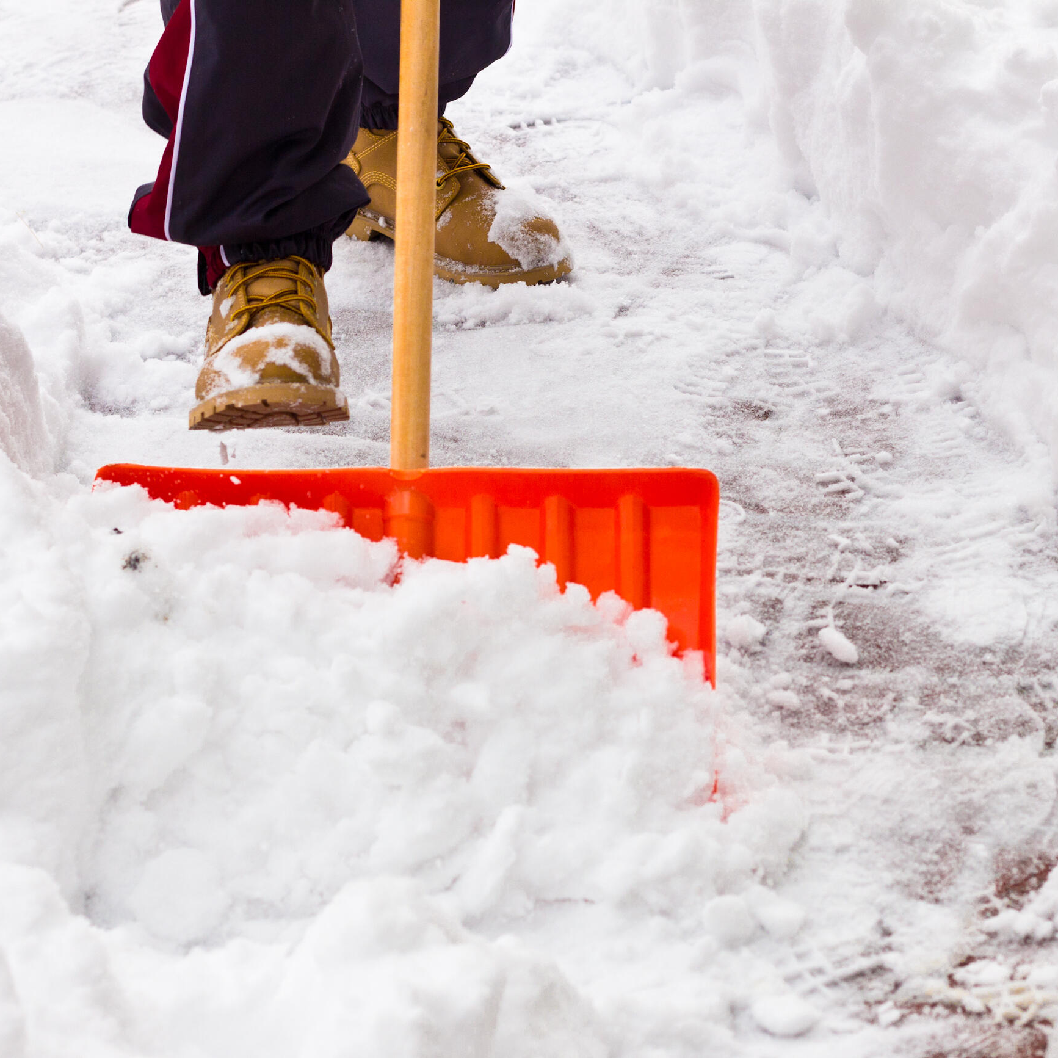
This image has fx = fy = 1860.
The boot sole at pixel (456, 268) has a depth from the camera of one hundred seventy-two centimetres.
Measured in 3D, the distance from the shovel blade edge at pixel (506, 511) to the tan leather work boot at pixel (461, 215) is fifty-seven centimetres.
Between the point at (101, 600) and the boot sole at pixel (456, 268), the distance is seventy-one centimetres.
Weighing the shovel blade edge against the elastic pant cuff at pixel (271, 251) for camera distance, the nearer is the shovel blade edge.
